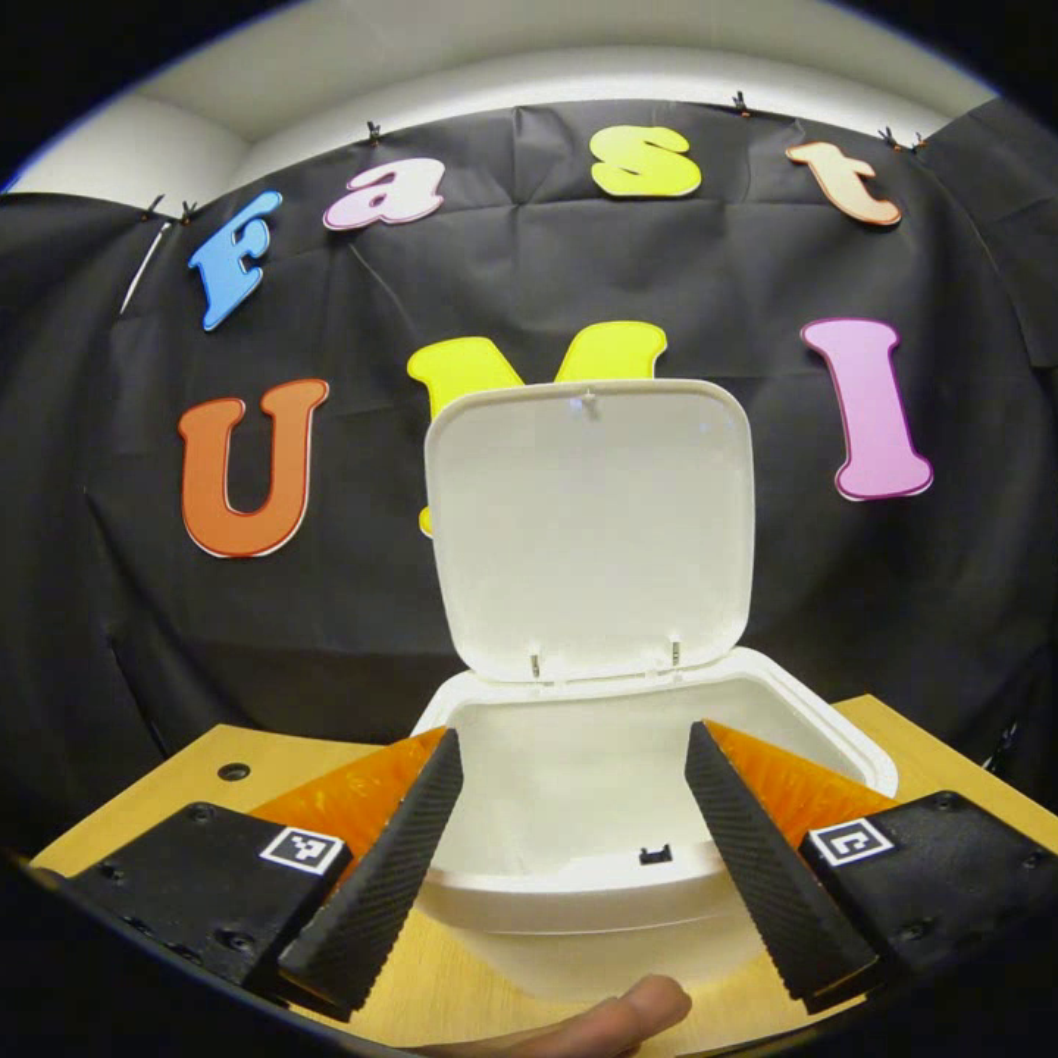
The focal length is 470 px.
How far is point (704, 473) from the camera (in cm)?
24.1
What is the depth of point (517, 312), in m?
0.548
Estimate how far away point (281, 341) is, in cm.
54.3
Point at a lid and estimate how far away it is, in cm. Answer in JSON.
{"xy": [585, 472], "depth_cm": 23.9}
